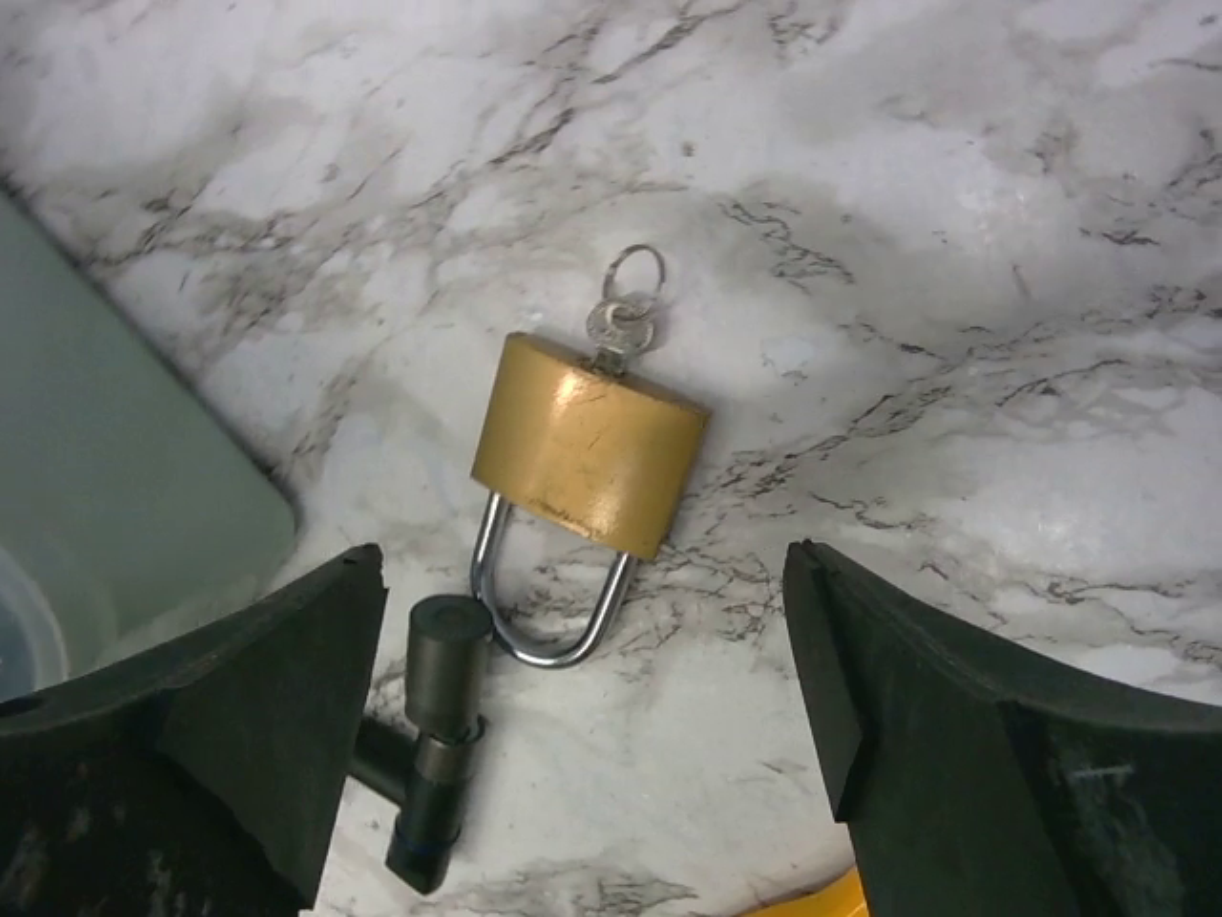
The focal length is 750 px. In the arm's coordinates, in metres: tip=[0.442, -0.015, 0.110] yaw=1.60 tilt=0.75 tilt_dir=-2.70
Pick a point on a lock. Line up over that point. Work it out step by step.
Lock: at (592, 447)
Spot straight below the gripper: (695, 477)
Gap right in the picture ≈ -0.029 m
Gap up in the picture ≈ 0.010 m
Picture right, in the arm's axes = (cos(yaw), sin(yaw)) = (cos(1.60), sin(1.60)) = (-0.029, 1.000)
Picture up, in the arm's axes = (-sin(yaw), cos(yaw)) = (-1.000, -0.029)
Move = gap right × picture right + gap up × picture up = -0.029 × (-0.029, 1.000) + 0.010 × (-1.000, -0.029) = (-0.009, -0.029) m
New position = tip + move = (0.442, -0.015) + (-0.009, -0.029) = (0.433, -0.044) m
Distance to move = √((-0.009)² + (-0.029)²) = 0.030 m
Lined up already (within 0.02 m)? 0.030 ≥ 0.02, so no
